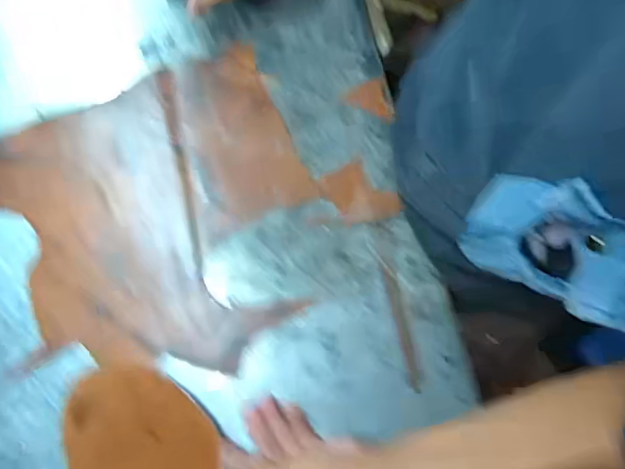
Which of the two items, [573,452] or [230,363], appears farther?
[230,363]

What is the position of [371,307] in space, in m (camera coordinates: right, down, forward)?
(0.059, 0.074, 0.473)

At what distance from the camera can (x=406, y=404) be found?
45.2 centimetres

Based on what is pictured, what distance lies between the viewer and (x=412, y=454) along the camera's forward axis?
371 millimetres

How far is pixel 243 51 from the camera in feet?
1.67

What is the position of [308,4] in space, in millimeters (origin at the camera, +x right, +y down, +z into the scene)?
(-5, -259, 523)

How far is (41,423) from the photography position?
17.02 inches

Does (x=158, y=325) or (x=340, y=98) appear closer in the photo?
(x=158, y=325)

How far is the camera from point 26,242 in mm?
449

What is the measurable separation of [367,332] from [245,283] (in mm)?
132

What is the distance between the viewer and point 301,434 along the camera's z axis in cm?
42.4

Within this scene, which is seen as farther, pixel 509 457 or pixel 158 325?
pixel 158 325

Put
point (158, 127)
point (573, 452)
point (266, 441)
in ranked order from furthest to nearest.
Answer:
point (158, 127) > point (266, 441) > point (573, 452)

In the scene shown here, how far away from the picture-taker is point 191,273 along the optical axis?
45.8 centimetres

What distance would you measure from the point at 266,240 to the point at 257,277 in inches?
1.54

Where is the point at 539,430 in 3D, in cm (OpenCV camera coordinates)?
(16.6, 14.4, 35.3)

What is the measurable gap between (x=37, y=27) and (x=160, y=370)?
16.20 inches

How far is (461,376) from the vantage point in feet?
1.56

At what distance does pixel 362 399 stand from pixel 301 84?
0.33 metres

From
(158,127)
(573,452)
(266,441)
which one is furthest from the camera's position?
(158,127)

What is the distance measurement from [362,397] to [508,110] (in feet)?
0.94

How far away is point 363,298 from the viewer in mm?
475

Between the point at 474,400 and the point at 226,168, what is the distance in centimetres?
34.2
